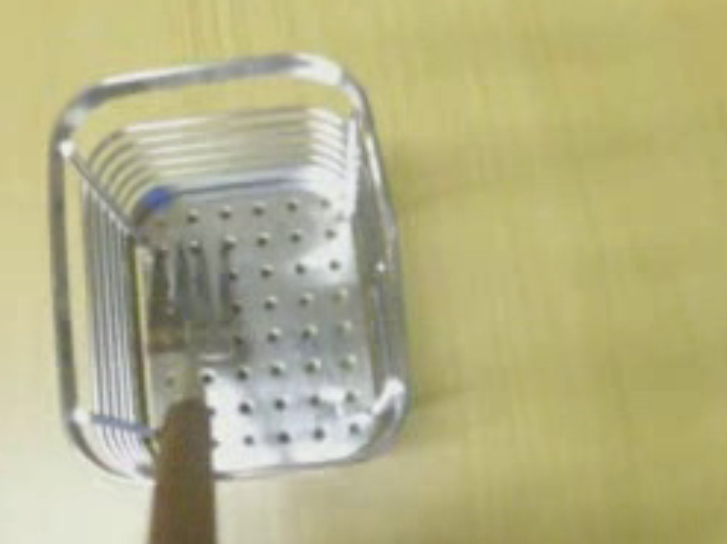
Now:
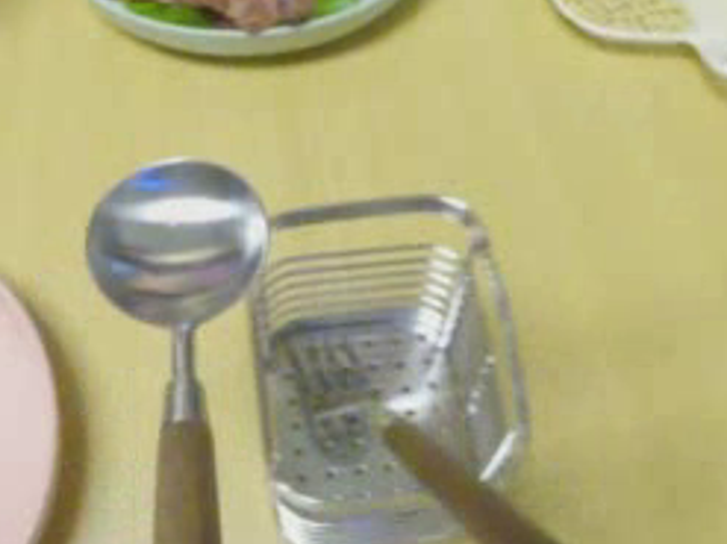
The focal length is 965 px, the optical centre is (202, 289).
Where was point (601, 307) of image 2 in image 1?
[550, 165]
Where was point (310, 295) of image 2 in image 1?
[174, 159]
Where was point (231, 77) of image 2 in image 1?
out of view
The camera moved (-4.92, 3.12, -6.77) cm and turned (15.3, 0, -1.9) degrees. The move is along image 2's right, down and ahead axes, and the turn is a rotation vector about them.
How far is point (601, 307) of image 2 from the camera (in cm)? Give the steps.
In image 1: (550, 165)
Lens distortion: too large to triangulate
Estimated depth ~ 38.4 cm
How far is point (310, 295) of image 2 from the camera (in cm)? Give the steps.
In image 1: (174, 159)
Lens distortion: too large to triangulate
Estimated depth ~ 35.2 cm
